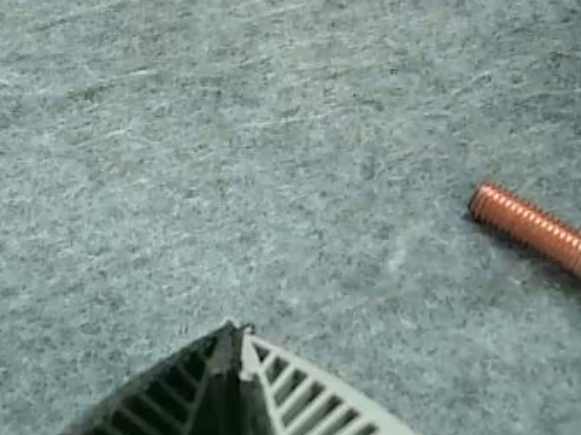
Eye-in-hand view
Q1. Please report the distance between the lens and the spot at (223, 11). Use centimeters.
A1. 21.0 cm.

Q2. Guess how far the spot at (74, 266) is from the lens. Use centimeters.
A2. Looks like 18.1 cm.

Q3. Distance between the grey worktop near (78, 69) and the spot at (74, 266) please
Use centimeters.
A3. approx 5.6 cm

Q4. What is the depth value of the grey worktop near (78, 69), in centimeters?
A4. The camera is 20.5 cm from the grey worktop near (78, 69).

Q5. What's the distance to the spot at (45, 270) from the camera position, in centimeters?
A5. 18.1 cm, roughly.

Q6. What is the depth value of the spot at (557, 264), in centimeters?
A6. Maybe 17.5 cm.

